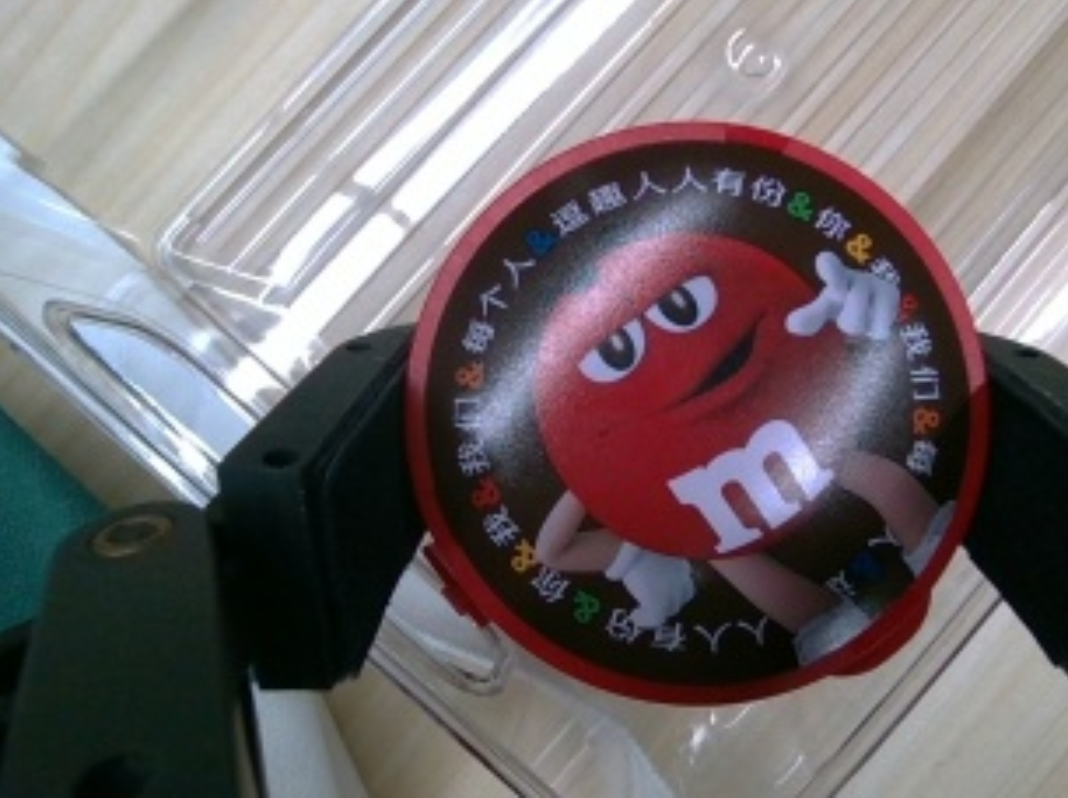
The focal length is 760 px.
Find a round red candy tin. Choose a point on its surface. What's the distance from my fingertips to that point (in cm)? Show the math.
Where the fingertips would meet: at (698, 428), depth ≈ 11.4 cm
Round red candy tin: at (698, 439), depth ≈ 7.2 cm
Ahead = object depth - fingertip depth = 7.2 - 11.4 = -4.2 cm
Right of the fingertips ≈ -0.3 cm
Down from the fingertips ≈ -0.2 cm
Straight-line distance = √(ahead² + right² + down²) = √((-4.2)² + (-0.3)² + (-0.2)²) = 4.2 cm
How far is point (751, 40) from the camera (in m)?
0.180
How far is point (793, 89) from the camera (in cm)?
17.9
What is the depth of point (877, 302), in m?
0.074
